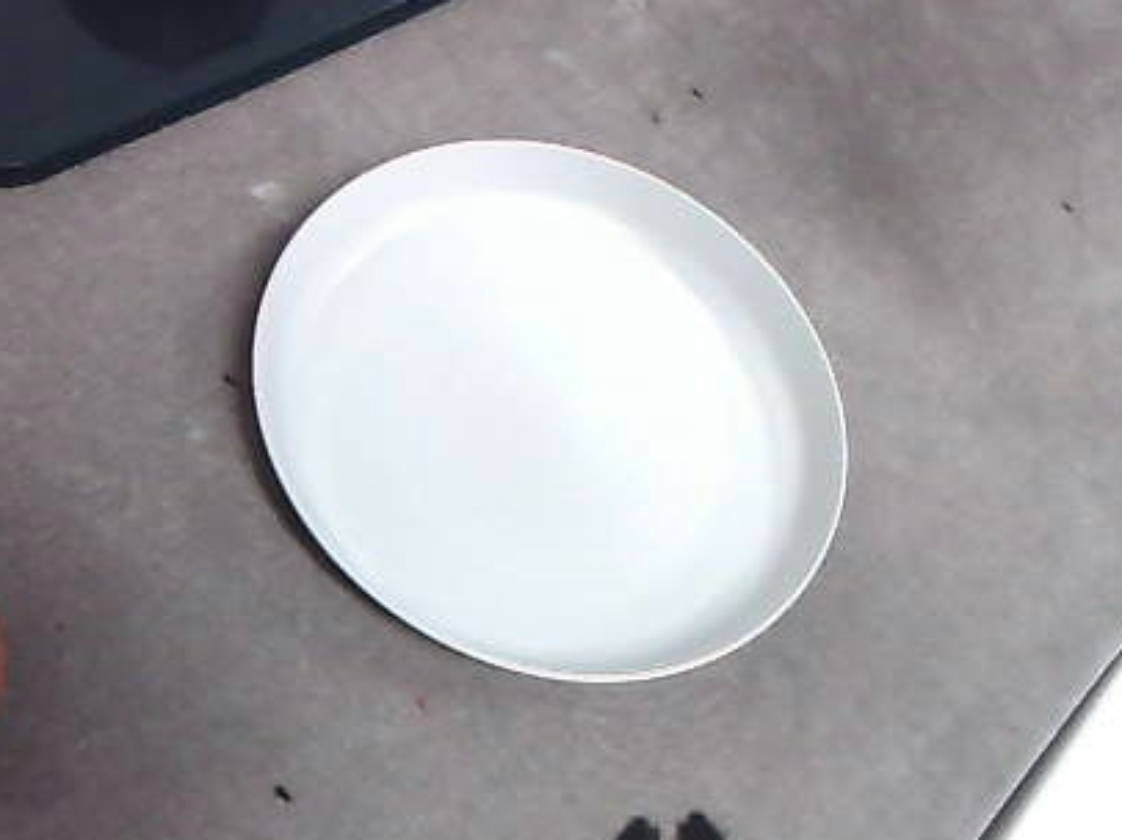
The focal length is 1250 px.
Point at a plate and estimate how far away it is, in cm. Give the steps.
Position in the image: (548, 399)
Endpoints: (275, 274), (824, 548)
Size in the image = √((824 − 275)² + (548 − 274)²) = 614 px
Physical size ≈ 18.7 cm
Depth = focal length × physical size / size in the image = 1250 × 18.7 / 614 = 38.1 cm
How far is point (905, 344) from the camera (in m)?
0.465
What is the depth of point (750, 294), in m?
0.432
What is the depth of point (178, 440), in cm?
35.2
